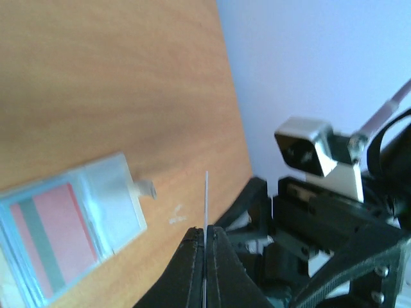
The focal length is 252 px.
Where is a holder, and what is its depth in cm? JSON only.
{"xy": [112, 199], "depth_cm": 28.6}
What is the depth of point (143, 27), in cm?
38.5
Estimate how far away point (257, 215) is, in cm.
24.9
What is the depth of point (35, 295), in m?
0.202
